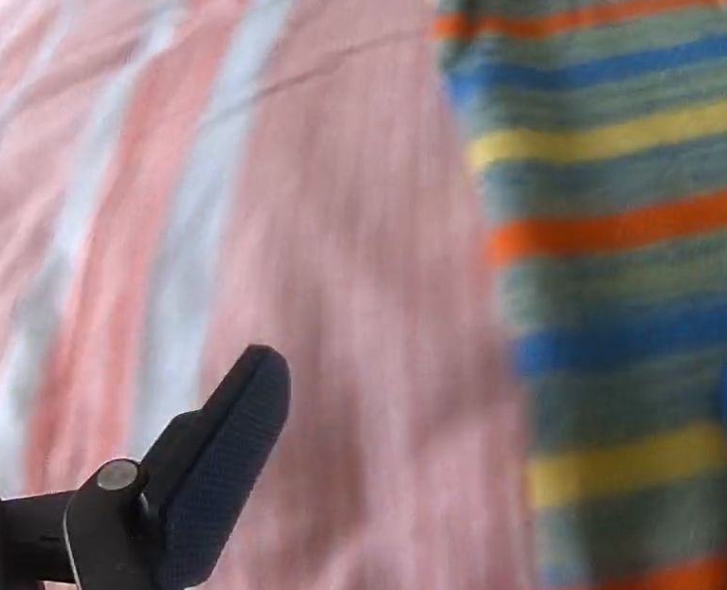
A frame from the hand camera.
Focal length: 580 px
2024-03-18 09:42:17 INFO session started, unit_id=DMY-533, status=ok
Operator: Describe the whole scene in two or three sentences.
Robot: A pink fabric with white and coral stripes, possibly a bedsheet, fills much of the view. On the right lies a grey-green knit-like cloth with orange, blue and yellow stripes. A dark gripper finger reaches in from the lower left, and the image is somewhat blurry.
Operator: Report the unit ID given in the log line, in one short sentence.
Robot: The unit ID is DMY-533.
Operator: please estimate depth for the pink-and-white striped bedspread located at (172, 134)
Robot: Depth: 21.5cm.
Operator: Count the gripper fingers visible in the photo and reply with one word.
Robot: One
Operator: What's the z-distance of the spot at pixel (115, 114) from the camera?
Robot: The camera is 24.0cm from the spot at pixel (115, 114).
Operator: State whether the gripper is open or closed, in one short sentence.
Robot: Only one finger of the gripper is in view, so I can't tell whether it is open or closed.
